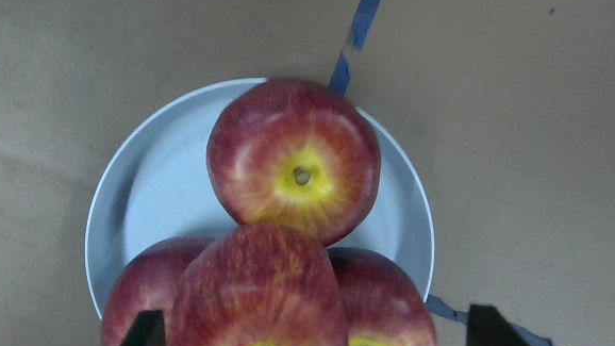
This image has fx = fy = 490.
Gripper-to-apple @ x=259, y=310 alignment offset, please. Measure in cm.
Answer:
1.7 cm to the left, 0.7 cm up.
the depth at the apple @ x=259, y=310 (cm)?
Answer:
15.1 cm.
